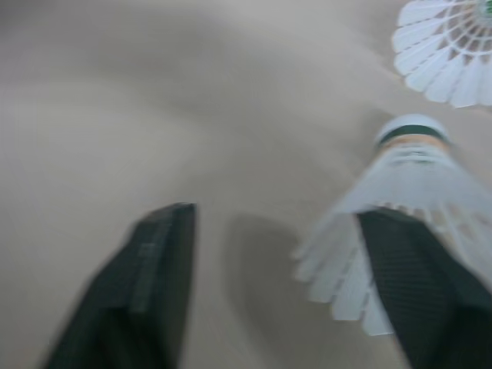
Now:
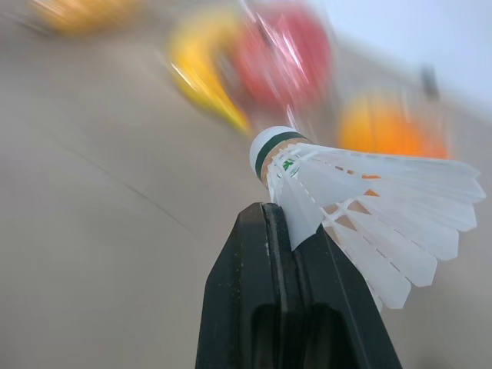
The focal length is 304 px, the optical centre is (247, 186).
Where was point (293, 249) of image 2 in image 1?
on the gripper
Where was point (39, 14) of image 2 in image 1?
out of view
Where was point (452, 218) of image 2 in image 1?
out of view
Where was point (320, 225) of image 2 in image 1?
on the gripper
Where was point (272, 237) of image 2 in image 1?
on the gripper
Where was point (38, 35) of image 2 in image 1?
out of view
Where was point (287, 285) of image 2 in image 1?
on the gripper
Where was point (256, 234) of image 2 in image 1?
on the gripper
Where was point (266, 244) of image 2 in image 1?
on the gripper
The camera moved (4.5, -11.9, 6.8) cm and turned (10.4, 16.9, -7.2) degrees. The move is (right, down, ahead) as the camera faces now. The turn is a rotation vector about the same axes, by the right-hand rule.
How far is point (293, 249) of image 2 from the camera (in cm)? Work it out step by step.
Same point in image 1: it moves with the camera, so can't triangulate
Depth by eye ≈ 6.7 cm
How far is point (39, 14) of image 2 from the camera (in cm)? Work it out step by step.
Same point in image 1: out of view, so can't triangulate
Depth by eye ≈ 22.5 cm
